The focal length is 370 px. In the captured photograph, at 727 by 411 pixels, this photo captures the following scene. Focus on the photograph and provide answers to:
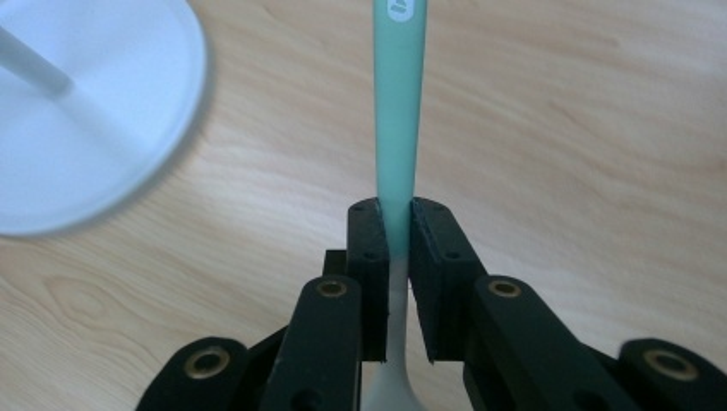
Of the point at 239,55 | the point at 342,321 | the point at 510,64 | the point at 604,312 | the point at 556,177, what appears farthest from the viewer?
the point at 239,55

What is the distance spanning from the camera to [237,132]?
242 millimetres

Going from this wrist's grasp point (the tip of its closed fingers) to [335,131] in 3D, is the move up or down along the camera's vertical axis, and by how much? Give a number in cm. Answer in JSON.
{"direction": "up", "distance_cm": 5.3}

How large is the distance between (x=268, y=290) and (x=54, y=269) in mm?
136

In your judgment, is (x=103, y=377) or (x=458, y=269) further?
(x=103, y=377)

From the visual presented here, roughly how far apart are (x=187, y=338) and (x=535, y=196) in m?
0.211

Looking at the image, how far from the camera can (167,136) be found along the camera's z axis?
235 millimetres

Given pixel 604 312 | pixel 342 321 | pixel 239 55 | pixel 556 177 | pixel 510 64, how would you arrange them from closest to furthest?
pixel 342 321 < pixel 604 312 < pixel 556 177 < pixel 510 64 < pixel 239 55

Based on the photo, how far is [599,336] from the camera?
0.616ft

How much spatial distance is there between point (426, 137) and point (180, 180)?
156 millimetres

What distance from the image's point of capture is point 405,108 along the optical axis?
8.5 centimetres

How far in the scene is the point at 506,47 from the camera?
0.789ft

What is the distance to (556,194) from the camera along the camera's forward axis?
0.688ft

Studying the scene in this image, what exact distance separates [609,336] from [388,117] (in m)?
0.179

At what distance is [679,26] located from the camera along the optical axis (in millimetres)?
233

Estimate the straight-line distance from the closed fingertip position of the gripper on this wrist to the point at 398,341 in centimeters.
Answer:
4.4

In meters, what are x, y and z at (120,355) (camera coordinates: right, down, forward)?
(-0.136, 0.084, 0.207)

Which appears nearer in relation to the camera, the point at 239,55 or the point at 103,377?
the point at 103,377

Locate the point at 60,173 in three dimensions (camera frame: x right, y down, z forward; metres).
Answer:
(-0.192, -0.020, 0.235)

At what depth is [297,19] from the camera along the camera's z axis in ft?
0.865

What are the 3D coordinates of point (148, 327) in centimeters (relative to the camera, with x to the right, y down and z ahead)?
(-12.2, 7.0, 21.0)

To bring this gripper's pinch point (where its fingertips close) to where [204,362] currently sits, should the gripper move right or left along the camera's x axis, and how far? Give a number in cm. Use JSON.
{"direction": "left", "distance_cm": 3.3}

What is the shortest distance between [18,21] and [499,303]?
377mm

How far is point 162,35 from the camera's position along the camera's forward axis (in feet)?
0.840

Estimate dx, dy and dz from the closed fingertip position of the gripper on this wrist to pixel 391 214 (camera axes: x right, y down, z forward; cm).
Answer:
(-0.1, -0.4, -1.5)
